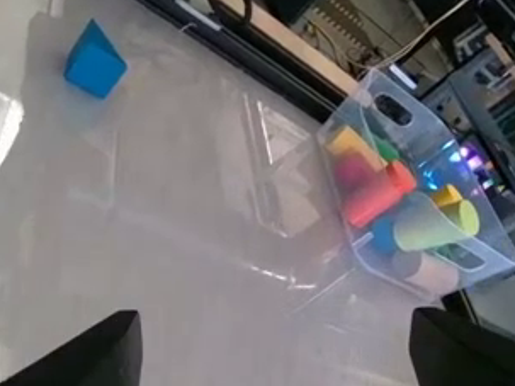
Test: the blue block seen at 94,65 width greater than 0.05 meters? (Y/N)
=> N
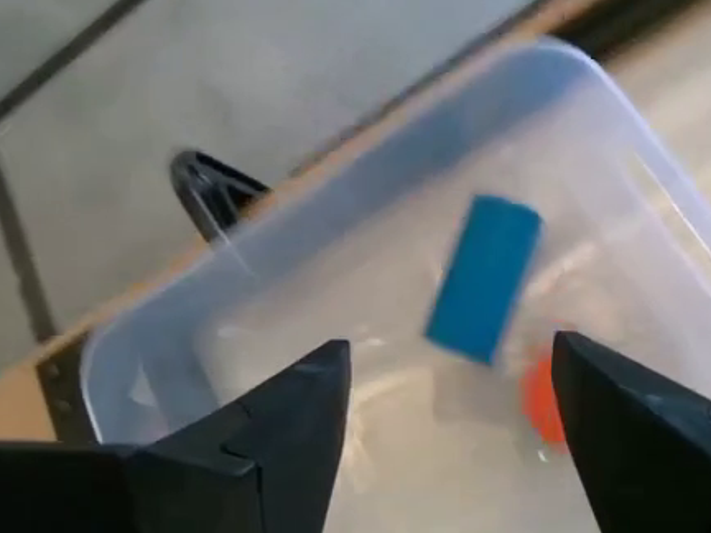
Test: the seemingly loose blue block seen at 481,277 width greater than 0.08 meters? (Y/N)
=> N
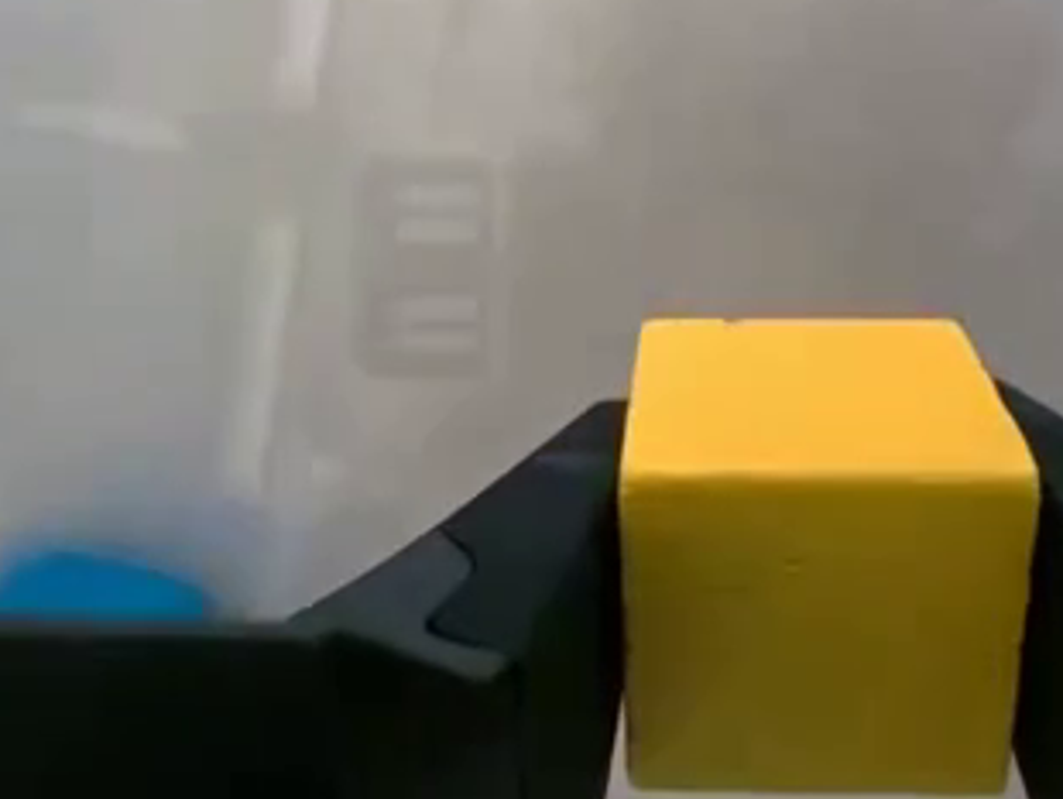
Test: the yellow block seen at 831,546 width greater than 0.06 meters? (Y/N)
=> N
